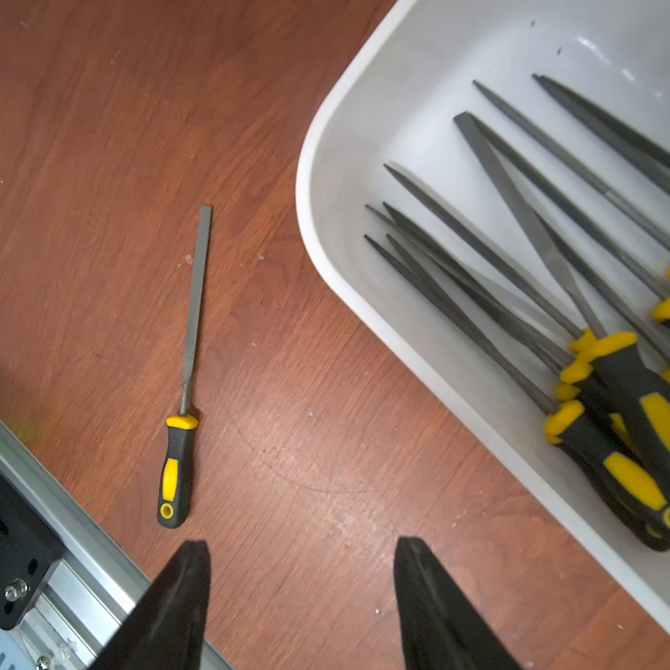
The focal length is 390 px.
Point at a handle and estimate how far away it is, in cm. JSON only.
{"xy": [178, 472], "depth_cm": 22.0}
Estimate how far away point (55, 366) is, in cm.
25.2
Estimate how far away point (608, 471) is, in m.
0.15
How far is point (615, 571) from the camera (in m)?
0.12
